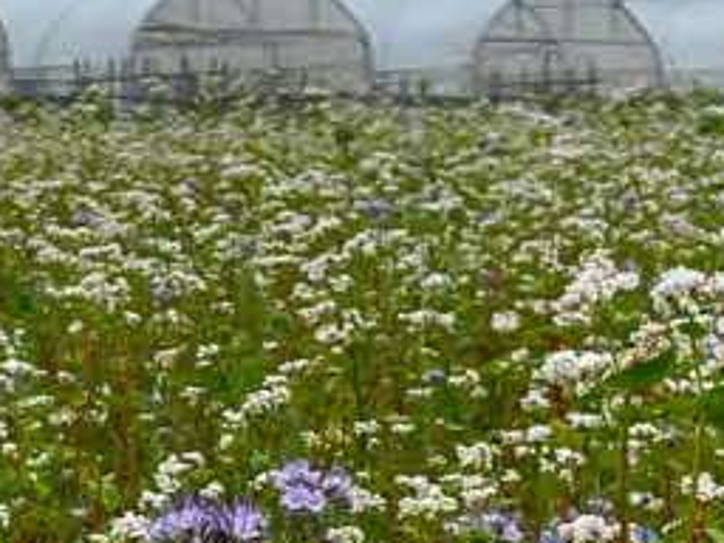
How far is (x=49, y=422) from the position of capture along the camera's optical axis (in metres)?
6.72

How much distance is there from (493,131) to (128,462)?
1096 centimetres

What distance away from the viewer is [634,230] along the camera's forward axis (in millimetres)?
10921

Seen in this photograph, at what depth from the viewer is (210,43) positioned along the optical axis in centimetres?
4828

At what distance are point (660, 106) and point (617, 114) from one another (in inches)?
42.8

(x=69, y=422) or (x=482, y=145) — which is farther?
(x=482, y=145)

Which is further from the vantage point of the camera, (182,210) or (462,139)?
(462,139)

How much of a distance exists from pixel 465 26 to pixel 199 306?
4452 cm

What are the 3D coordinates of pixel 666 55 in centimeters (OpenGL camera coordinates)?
(643, 458, -5858)

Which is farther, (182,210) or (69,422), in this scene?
(182,210)

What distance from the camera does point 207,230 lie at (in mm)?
10402

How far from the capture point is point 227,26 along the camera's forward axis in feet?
160

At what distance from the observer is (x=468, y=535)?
15.5 ft

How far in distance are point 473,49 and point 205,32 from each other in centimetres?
673

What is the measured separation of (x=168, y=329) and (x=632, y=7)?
51.3 m

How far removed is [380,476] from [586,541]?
190 centimetres

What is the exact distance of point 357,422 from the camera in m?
6.95

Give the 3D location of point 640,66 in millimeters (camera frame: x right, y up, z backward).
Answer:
(5743, 4229, -57132)

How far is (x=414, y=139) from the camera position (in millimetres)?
17355

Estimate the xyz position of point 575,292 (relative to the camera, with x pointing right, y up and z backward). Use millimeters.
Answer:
(333, -33, -4320)

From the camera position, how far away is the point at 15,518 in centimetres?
568

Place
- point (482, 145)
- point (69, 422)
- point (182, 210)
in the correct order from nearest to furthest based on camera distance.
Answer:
point (69, 422)
point (182, 210)
point (482, 145)

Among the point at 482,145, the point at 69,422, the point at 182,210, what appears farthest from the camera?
the point at 482,145
